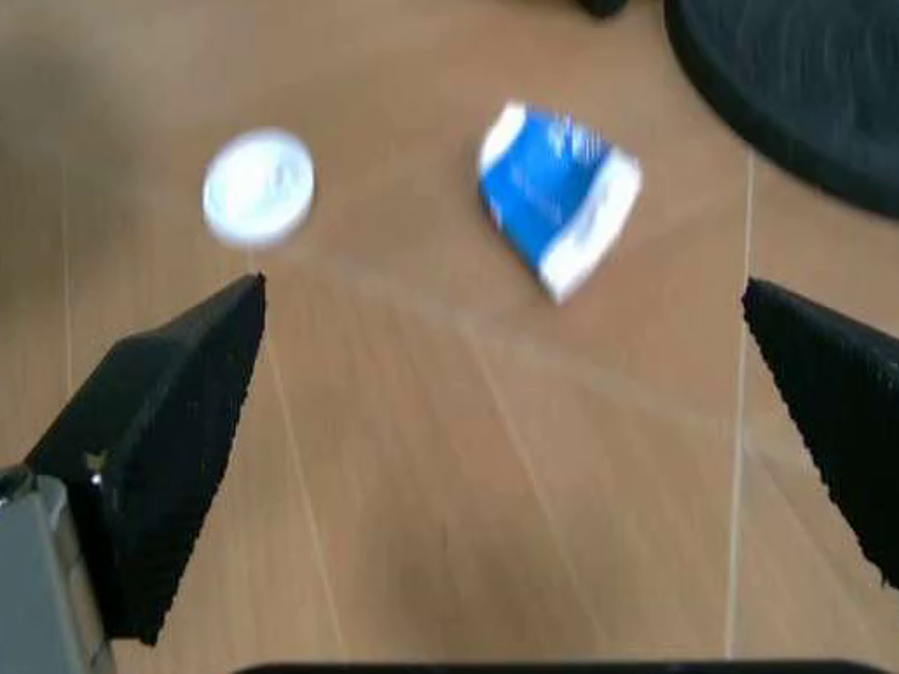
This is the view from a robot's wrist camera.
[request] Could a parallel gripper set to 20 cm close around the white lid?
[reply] yes
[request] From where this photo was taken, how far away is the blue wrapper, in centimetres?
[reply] 45 cm
